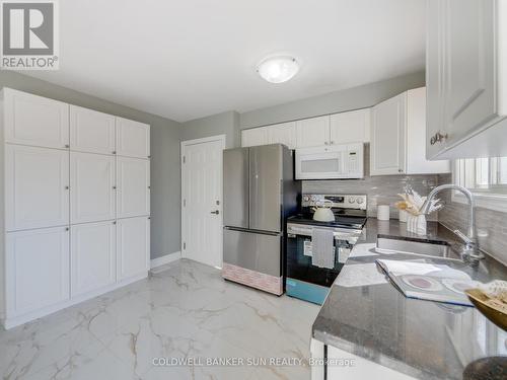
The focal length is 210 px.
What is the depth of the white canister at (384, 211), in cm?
226.4
